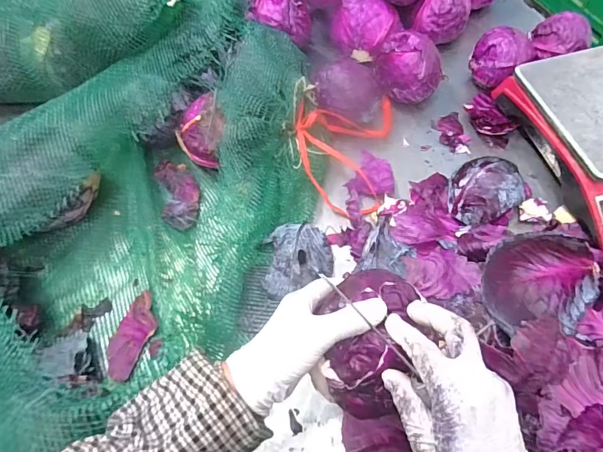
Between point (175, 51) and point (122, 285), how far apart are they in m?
0.347

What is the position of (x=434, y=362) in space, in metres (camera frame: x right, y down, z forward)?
(0.087, 0.089, 0.265)

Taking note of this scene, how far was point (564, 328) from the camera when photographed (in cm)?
42.4

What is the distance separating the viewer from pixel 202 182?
65.1 centimetres

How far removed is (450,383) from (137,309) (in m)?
0.429

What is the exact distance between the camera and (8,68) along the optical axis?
0.698 metres

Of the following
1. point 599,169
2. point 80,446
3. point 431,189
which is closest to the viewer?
point 80,446

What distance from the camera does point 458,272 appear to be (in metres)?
0.508

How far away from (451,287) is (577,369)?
0.155m

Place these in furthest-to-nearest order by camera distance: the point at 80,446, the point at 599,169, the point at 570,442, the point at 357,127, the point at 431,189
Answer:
the point at 357,127 → the point at 431,189 → the point at 599,169 → the point at 570,442 → the point at 80,446

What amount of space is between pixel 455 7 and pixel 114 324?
0.734m

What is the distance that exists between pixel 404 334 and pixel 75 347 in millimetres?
416

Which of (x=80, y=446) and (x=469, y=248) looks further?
(x=469, y=248)

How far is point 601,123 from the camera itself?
19.82 inches

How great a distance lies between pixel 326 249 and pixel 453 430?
1.110 ft

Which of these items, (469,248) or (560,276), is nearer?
(560,276)

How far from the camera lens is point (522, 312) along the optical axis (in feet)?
1.493

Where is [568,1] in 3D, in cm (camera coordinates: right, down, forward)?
(86.9, -73.3, 120.2)

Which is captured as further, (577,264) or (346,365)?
(577,264)

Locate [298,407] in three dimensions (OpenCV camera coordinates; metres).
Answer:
(0.000, 0.206, 0.484)

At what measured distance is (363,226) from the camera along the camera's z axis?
0.586 meters

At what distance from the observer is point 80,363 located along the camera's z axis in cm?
52.4

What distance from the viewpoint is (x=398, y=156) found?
64.7cm
